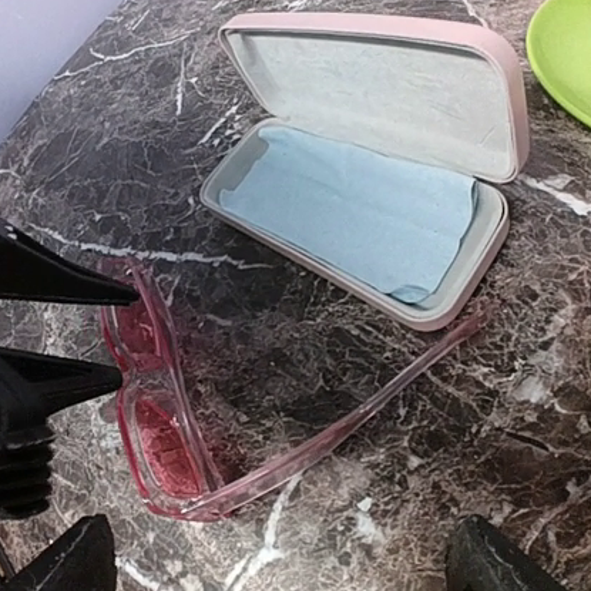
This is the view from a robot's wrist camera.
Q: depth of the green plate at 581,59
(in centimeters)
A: Close to 20.0 cm.
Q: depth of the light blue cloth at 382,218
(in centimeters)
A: Close to 22.0 cm.
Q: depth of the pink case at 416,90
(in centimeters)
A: Close to 19.2 cm.
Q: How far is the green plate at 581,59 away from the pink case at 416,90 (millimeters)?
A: That's roughly 105 mm.
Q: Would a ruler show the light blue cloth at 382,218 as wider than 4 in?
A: nope
